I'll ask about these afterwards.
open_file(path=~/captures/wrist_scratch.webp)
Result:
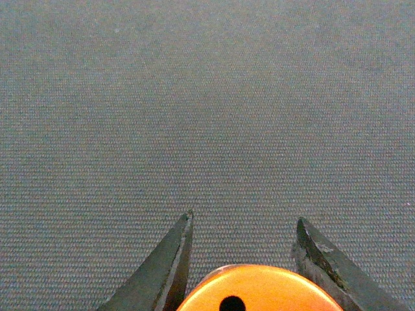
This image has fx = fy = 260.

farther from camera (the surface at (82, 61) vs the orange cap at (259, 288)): the surface at (82, 61)
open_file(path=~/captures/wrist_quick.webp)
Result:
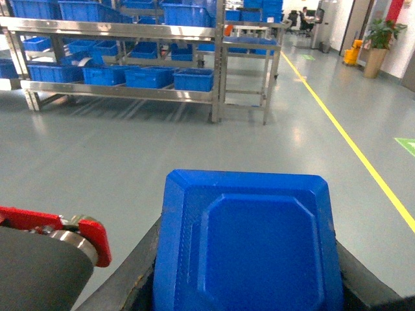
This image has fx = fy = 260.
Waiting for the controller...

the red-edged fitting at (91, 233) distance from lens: 395 mm
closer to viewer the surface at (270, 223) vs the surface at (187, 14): the surface at (270, 223)
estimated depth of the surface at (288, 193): 68 mm
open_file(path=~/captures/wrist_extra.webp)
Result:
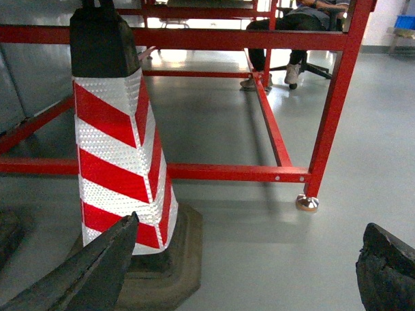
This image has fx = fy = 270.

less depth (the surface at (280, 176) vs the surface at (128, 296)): the surface at (128, 296)
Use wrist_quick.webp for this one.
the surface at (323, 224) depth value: 65 mm
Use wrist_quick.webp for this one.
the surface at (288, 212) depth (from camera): 67 mm
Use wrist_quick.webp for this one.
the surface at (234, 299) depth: 62 mm
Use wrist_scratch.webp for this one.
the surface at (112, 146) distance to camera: 167 mm
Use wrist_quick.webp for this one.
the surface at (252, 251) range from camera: 65 mm
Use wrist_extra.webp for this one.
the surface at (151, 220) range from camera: 617 mm
